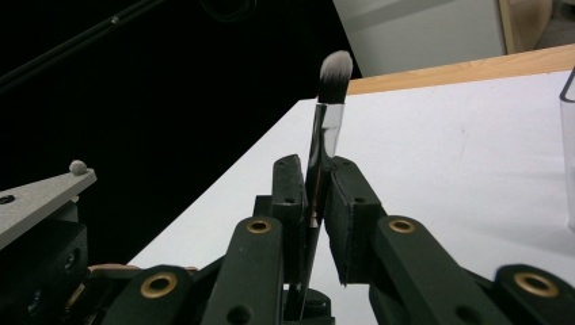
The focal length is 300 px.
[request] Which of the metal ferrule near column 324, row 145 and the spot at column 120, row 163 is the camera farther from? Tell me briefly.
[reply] The spot at column 120, row 163 is more distant.
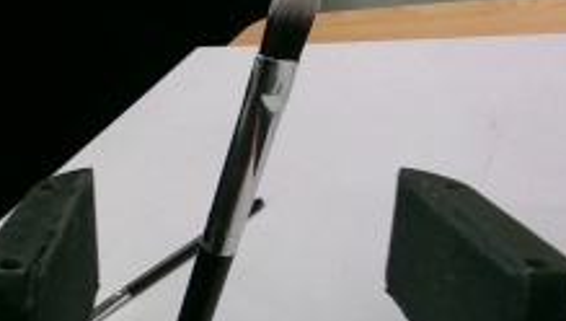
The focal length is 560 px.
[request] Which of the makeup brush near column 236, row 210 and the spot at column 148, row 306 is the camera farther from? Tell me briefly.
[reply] The spot at column 148, row 306 is more distant.
